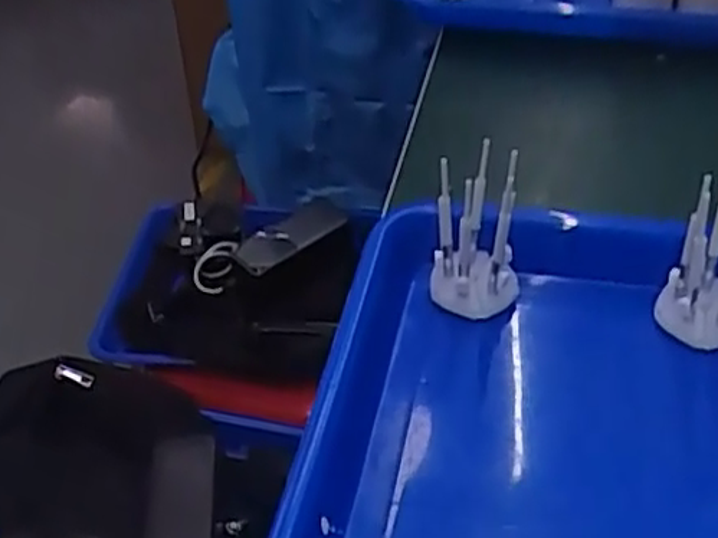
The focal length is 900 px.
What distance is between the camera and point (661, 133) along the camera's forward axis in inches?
25.68

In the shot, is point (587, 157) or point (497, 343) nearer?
point (497, 343)

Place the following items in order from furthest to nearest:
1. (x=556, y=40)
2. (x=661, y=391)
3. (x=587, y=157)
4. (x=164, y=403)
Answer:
1. (x=164, y=403)
2. (x=587, y=157)
3. (x=556, y=40)
4. (x=661, y=391)

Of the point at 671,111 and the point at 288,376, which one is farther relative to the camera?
the point at 288,376

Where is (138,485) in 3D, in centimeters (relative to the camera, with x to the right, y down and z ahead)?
(-17.2, 16.9, 70.0)

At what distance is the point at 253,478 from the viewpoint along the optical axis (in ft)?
2.531

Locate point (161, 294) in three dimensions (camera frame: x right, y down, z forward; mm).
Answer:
(-201, 26, 912)

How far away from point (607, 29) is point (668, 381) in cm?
30.0

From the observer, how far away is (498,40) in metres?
0.582

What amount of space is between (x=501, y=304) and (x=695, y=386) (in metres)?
0.089

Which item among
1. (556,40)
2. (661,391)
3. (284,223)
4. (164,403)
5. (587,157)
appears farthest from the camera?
(284,223)

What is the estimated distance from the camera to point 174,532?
660 millimetres

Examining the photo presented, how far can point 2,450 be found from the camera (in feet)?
2.440

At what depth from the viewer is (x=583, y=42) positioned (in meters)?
0.592

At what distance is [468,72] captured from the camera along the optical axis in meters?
0.596

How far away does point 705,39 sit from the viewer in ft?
1.941

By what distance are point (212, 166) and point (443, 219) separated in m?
1.208

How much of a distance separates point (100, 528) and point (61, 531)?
3.2 centimetres

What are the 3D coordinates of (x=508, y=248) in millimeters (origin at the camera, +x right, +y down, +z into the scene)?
(67, -9, 404)

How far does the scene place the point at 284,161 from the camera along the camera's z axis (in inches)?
43.12

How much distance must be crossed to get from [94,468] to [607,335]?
18.77 inches

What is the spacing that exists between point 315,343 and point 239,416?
0.371ft

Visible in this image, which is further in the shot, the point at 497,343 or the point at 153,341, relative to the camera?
the point at 153,341
